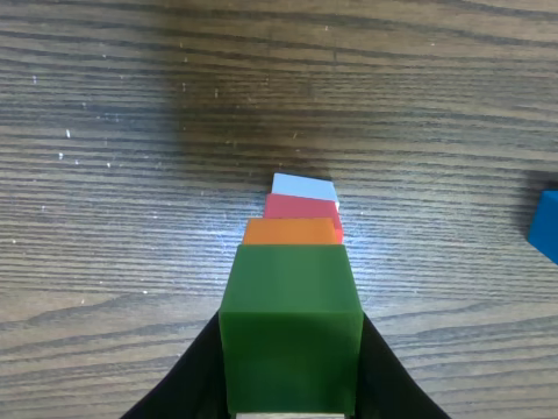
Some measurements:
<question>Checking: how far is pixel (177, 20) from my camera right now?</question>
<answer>It's about 5.8 inches away.</answer>
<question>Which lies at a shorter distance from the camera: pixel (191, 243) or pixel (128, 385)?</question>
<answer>The nearer one is pixel (191, 243).</answer>
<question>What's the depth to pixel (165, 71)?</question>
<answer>Depth: 6.0 inches.</answer>
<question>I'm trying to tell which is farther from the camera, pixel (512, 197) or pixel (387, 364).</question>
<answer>Pixel (512, 197) sits farther back.</answer>
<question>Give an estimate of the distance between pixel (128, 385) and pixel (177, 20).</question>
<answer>Close to 7.4 inches.</answer>
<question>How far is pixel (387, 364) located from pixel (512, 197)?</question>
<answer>It comes to 5.3 inches.</answer>
